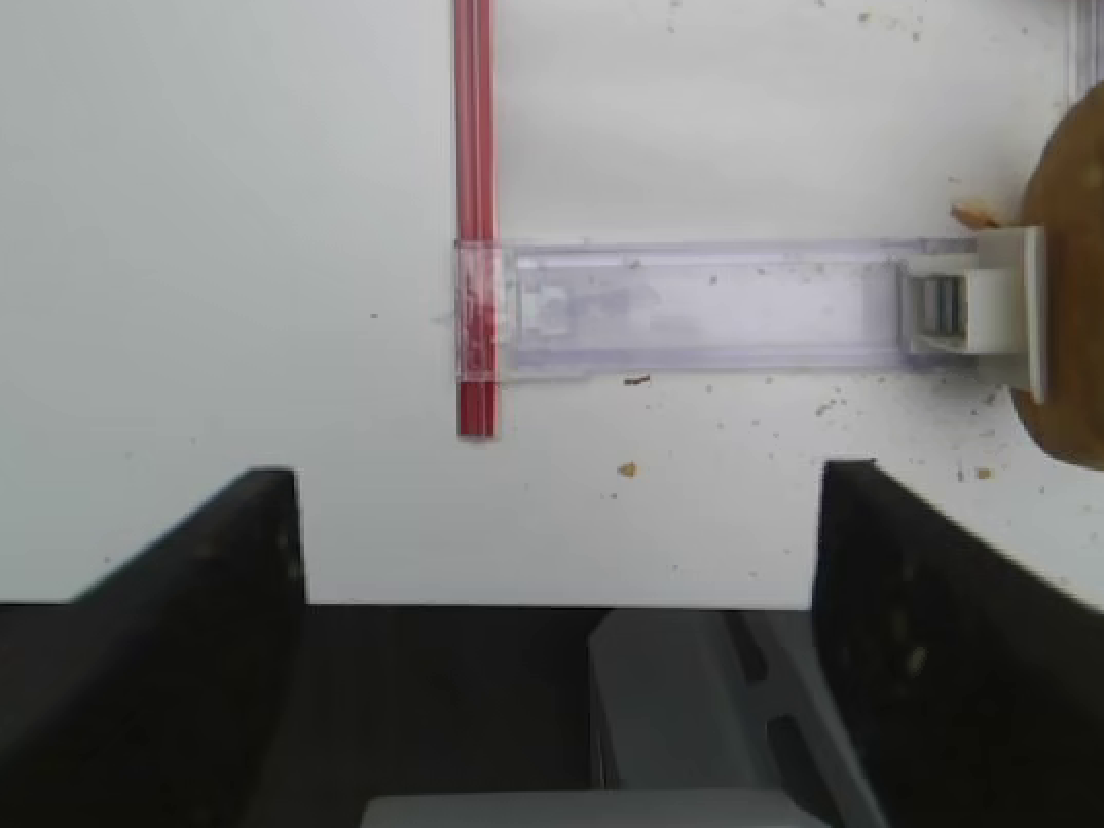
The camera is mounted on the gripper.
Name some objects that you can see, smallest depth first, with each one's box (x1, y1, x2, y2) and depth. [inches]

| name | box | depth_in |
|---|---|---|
| white plastic clip | [903, 228, 1048, 403] | 9.0 |
| clear plastic strip | [456, 240, 974, 382] | 11.0 |

